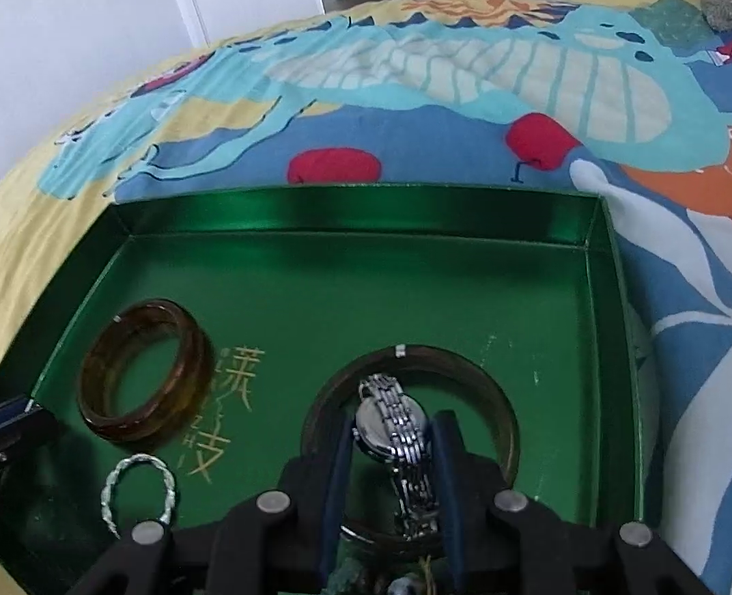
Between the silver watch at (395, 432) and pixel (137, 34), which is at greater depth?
pixel (137, 34)
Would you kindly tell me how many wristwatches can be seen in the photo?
Just one.
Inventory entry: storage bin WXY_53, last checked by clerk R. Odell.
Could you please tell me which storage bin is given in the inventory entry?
The storage bin given in the entry is WXY_53.
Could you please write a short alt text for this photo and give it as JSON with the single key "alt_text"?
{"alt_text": "A robot gripper over a green tray holding a watch and ring-shaped items, set on colourful patterned fabric"}
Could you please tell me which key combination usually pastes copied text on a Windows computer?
Ctrl + V.
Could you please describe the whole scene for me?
A shiny green metallic tray with gold-coloured characters on its base rests on brightly patterned fabric. Inside it are several pieces that look like jewellery, including brown rings and a silvery twisted loop. Dark gripper parts reach in from the bottom of the view, and a pale wall is visible at the upper left.
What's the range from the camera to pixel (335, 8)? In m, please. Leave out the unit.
1.207
